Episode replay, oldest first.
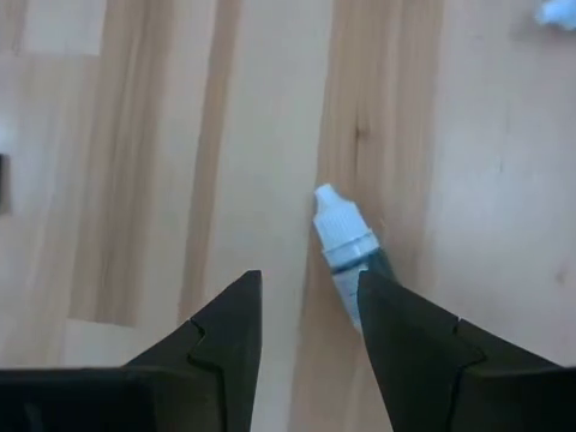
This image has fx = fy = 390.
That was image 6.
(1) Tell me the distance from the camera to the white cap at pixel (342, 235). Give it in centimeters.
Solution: Depth: 12.2 centimeters.
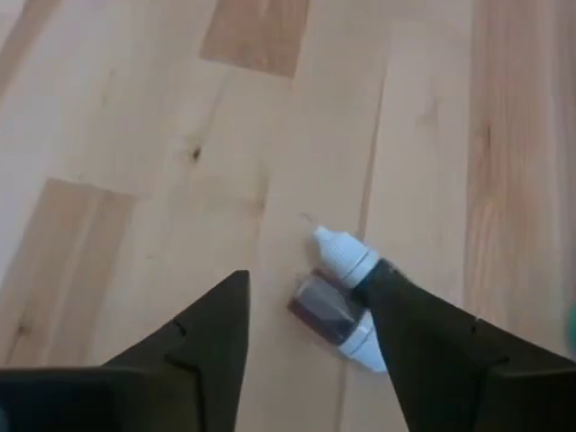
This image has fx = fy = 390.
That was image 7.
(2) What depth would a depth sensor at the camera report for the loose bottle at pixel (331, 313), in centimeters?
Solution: Somewhere near 14.1 centimeters.
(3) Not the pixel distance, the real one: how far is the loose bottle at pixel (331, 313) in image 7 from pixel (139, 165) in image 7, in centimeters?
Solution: Looks like 10.0 centimeters.
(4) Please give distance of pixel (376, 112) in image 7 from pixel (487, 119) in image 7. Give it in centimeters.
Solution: Best guess: 5.6 centimeters.
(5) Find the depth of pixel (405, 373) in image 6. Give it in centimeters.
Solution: Maybe 7.8 centimeters.
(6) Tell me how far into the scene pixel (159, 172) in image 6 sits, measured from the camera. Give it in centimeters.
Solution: 14.4 centimeters.
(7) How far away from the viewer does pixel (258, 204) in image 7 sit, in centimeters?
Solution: It's 16.4 centimeters away.
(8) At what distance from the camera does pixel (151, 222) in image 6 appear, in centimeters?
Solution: It's roughly 14.3 centimeters from the lens.
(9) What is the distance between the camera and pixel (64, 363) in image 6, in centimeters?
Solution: 14.4 centimeters.
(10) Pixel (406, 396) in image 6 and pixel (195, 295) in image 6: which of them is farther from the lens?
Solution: The more distant is pixel (195, 295) in image 6.
